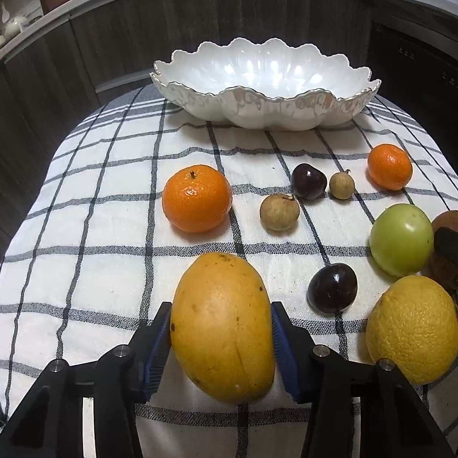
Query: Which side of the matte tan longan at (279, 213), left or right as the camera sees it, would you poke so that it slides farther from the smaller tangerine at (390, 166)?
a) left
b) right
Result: b
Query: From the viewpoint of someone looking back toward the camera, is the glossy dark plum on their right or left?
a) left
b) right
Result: a
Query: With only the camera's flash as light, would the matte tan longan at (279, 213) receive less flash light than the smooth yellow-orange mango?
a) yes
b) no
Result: a
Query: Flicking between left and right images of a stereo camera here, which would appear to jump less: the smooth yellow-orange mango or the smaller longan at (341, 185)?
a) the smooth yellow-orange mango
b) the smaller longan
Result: b
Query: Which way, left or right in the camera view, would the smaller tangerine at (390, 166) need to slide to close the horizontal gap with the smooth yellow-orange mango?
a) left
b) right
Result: a
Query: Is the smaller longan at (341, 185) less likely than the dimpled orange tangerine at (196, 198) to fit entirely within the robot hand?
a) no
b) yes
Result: a
